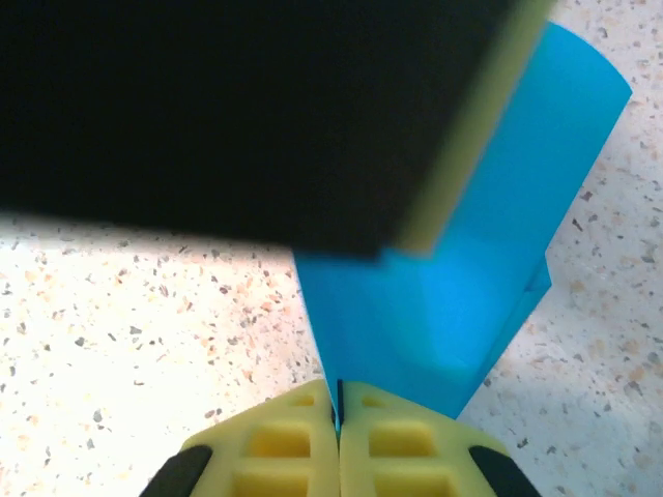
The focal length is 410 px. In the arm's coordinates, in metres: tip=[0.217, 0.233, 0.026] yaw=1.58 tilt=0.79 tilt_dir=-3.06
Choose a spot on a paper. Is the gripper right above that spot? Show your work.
Paper: pixel (466, 311)
Going straight down, the gripper lands at: (344, 401)
Offset right in the image ≈ 0.036 m
Offset up in the image ≈ 0.024 m
Image right, in the arm's axes = (cos(yaw), sin(yaw)) = (cos(1.58), sin(1.58)) = (-0.009, 1.000)
Image up, in the arm's axes = (-sin(yaw), cos(yaw)) = (-1.000, -0.009)
Move = offset right · image right + offset up · image up = 0.036 · (-0.009, 1.000) + 0.024 · (-1.000, -0.009) = (-0.024, 0.036) m
Goal = tip + move = (0.217, 0.233) + (-0.024, 0.036) = (0.193, 0.269) m
Distance to move = √((-0.024)² + 0.036²) = 0.043 m
Lined up (within 0.02 m)? 0.043 ≥ 0.02, so no
